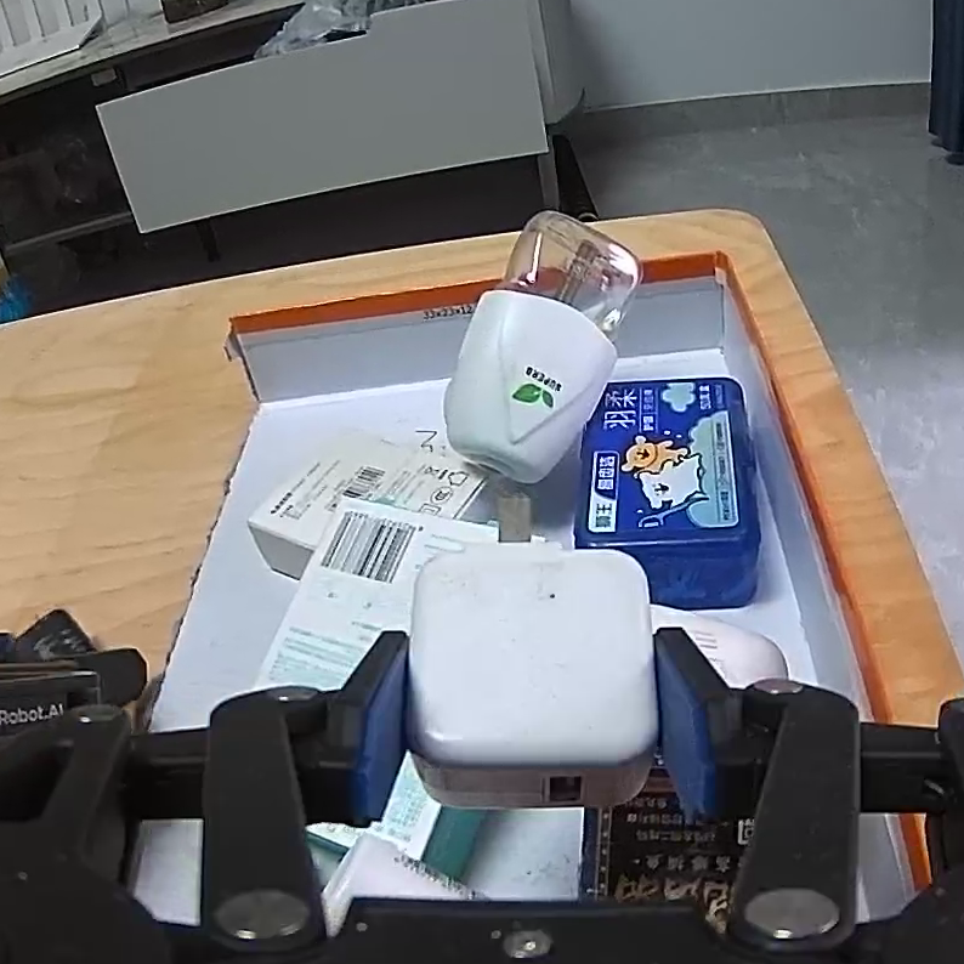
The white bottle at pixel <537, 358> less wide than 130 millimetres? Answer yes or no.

yes

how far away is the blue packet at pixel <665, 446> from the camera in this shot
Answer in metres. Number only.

0.314

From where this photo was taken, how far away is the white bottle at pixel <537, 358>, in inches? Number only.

12.2

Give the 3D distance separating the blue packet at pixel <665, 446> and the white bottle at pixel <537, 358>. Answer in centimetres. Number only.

5.4

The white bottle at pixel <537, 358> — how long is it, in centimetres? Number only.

9.6

